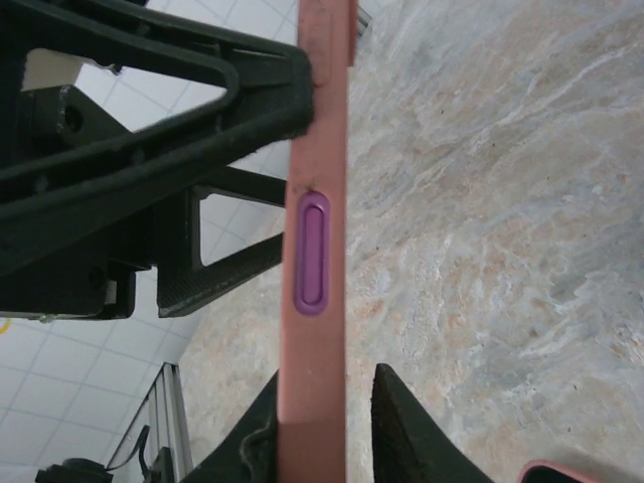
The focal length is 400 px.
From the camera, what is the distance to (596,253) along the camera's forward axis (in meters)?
0.204

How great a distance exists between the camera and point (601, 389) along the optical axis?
0.176m

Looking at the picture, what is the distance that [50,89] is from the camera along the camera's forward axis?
0.370 feet

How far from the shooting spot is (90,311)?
0.116 metres

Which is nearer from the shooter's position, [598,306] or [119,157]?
[119,157]

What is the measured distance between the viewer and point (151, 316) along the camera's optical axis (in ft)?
2.317

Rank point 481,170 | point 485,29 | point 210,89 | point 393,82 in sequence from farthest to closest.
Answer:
point 210,89 → point 393,82 → point 485,29 → point 481,170

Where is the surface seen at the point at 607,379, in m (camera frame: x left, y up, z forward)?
(-0.127, -0.062, 0.176)

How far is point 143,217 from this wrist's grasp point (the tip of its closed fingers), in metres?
0.104

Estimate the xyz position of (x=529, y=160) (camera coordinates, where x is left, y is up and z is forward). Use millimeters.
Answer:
(-139, 56, 267)

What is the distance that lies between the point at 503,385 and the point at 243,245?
0.590m

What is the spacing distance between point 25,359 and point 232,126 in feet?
2.523

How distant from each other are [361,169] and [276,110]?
39.9 cm

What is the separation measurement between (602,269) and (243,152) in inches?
8.03

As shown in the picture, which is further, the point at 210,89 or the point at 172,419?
the point at 210,89

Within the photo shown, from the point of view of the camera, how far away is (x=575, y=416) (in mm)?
179

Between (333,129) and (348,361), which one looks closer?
(333,129)

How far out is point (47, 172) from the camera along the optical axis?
62 mm

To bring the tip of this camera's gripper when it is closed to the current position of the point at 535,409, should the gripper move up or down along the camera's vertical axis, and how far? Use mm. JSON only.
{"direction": "down", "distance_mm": 48}

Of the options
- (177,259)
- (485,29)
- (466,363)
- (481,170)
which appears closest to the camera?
(177,259)

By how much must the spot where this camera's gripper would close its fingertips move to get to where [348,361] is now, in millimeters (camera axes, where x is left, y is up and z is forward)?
(-17, -64, 229)

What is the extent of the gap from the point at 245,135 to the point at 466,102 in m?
0.339

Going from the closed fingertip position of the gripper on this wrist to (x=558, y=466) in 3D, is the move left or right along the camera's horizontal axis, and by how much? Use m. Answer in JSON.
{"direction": "right", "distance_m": 0.097}

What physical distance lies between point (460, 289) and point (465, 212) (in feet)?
0.205

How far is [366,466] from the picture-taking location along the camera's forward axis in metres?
0.260

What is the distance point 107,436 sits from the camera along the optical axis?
718mm

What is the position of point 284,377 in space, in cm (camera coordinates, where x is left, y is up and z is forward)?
(0.7, -2.3, 6.7)
